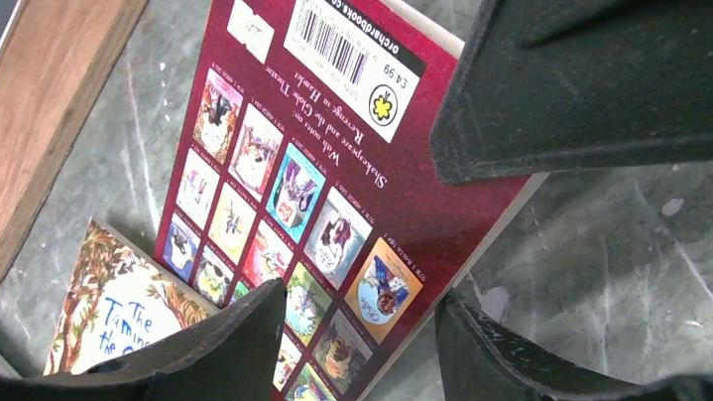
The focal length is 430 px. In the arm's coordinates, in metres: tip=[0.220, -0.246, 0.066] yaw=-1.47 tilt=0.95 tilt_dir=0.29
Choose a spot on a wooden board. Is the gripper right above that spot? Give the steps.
Wooden board: pixel (20, 126)
Going straight down, the gripper lands at: (362, 290)
Gap right in the image ≈ -0.227 m
Gap up in the image ≈ 0.087 m
Image right, in the arm's axes = (cos(yaw), sin(yaw)) = (cos(-1.47), sin(-1.47)) = (0.101, -0.995)
Image up, in the arm's axes = (-sin(yaw), cos(yaw)) = (0.995, 0.101)
Move = gap right × image right + gap up × image up = -0.227 × (0.101, -0.995) + 0.087 × (0.995, 0.101) = (0.064, 0.235) m
Target = tip + move = (0.220, -0.246) + (0.064, 0.235) = (0.284, -0.011) m
Distance to move = √(0.064² + 0.235²) = 0.244 m
Lined up (within 0.02 m)? 0.244 ≥ 0.02, so no
